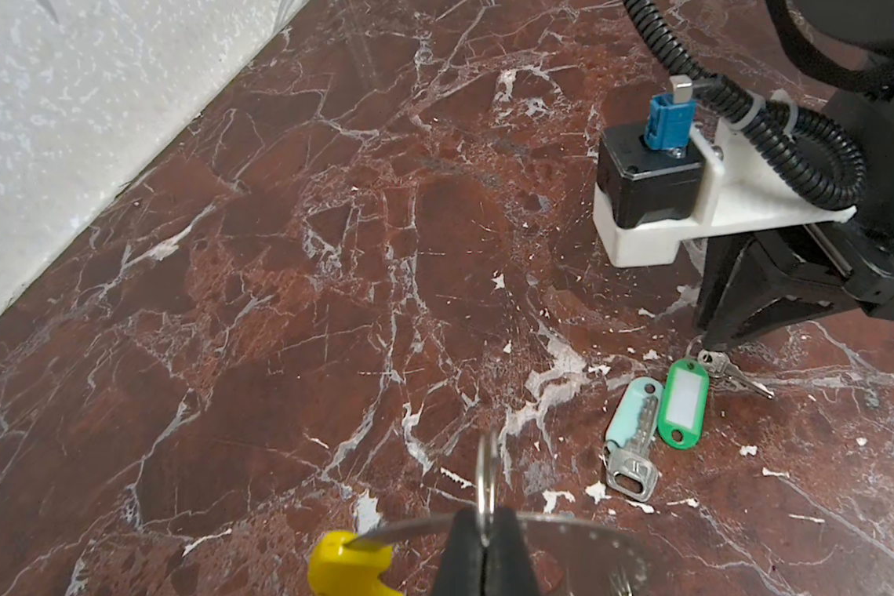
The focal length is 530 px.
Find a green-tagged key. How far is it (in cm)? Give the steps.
Position in the image: (686, 393)
Endpoints: (676, 448), (691, 360)
Span in pixels = √((691 - 676)² + (448 - 360)²) = 89 px
Real span ≈ 4.6 cm
Depth = focal length · real span / span in pixels = 530 · 4.6 / 89 = 27.4 cm
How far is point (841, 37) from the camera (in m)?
0.150
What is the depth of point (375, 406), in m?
0.326
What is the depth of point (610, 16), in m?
0.568
